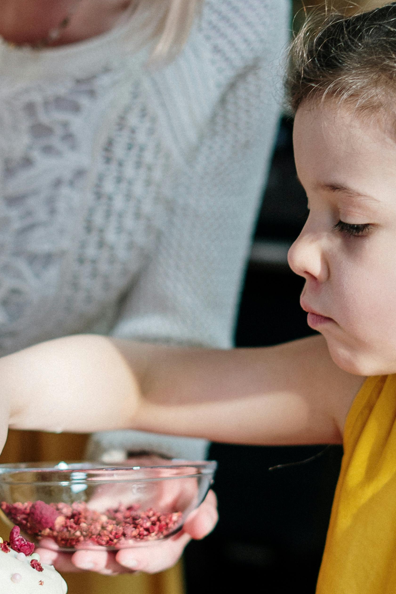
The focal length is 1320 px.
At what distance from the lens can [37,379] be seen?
4.02 ft

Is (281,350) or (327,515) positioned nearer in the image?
(281,350)

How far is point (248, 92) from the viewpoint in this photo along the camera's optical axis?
1541 mm

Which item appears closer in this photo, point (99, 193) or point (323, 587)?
point (323, 587)

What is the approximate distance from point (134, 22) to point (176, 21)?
59mm

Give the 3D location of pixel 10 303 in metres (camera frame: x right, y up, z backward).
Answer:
(-0.22, -0.01, -1.51)

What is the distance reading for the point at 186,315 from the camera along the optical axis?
148cm

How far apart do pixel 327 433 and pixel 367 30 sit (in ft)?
1.35

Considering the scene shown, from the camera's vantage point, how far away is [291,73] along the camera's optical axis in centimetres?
115

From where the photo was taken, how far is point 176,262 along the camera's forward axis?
1517 mm

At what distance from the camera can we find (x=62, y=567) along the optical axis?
1.20 metres

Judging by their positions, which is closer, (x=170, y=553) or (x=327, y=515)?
(x=170, y=553)

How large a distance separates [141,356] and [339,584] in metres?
0.33

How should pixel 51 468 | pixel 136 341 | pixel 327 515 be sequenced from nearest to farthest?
pixel 51 468
pixel 136 341
pixel 327 515

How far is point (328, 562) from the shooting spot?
3.90 ft

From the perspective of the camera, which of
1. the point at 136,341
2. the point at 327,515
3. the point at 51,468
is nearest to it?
the point at 51,468

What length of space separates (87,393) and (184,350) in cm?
13

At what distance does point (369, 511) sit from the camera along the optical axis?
1175mm

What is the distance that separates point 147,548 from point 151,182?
1.56ft

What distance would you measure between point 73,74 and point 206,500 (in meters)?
0.53

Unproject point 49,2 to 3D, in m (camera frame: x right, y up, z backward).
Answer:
(-0.17, 0.34, -1.56)

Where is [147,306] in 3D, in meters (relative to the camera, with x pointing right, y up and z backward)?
(-0.06, -0.01, -1.50)

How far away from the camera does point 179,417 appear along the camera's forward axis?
1.32 m
